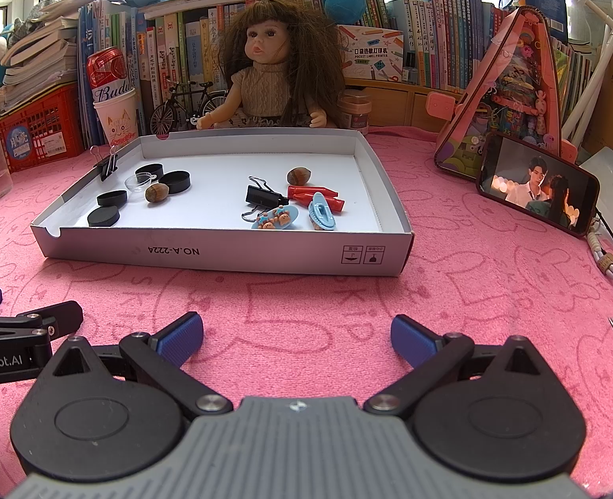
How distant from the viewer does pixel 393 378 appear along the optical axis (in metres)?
0.14

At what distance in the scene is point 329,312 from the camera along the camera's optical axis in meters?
0.17

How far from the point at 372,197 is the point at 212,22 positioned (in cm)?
42.8

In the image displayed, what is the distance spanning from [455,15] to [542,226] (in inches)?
17.08

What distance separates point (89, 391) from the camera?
0.156ft

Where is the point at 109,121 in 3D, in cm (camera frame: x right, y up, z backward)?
(-32.1, 20.9, -37.2)

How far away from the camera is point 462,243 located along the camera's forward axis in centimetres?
22.7

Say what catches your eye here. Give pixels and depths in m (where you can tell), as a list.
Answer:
- hazelnut [156,191]: 0.251 m
- phone [537,184]: 0.263 m
- black binder clip [262,197]: 0.247 m
- shallow white box lid [231,255]: 0.180 m
- clear dish [140,179]
- doll [267,68]: 0.354 m

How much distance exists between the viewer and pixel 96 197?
0.852 ft

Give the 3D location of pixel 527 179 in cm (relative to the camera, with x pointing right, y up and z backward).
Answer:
(26.0, 8.1, -26.9)

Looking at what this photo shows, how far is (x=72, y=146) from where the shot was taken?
41.4cm

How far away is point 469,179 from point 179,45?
0.52 metres

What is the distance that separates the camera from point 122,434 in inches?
1.54

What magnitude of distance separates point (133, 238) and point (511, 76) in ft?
1.38

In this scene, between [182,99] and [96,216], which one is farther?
[182,99]

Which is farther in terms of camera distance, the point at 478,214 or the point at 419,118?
the point at 419,118

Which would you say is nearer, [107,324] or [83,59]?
[107,324]

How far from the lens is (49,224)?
0.19 meters
